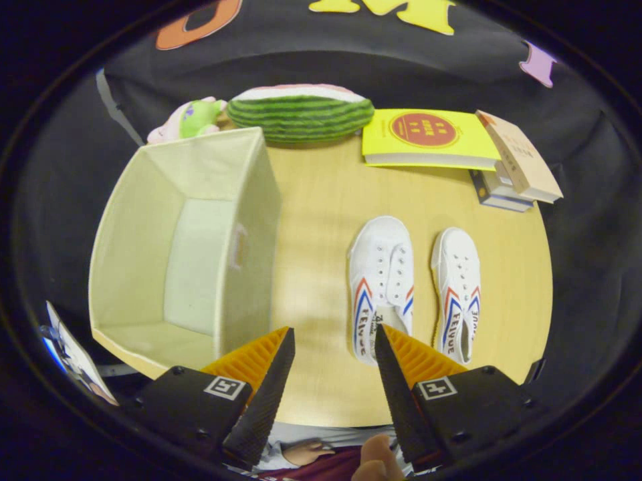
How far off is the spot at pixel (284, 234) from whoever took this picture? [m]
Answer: 0.328 m.
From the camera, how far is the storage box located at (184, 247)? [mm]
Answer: 318 mm.
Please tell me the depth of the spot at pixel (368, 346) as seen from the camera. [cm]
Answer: 22.4 cm.
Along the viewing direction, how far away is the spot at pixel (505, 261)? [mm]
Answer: 319 mm.
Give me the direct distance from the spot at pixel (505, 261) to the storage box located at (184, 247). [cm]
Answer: 61.4 cm.
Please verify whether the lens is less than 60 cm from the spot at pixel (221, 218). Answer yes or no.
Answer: Yes.
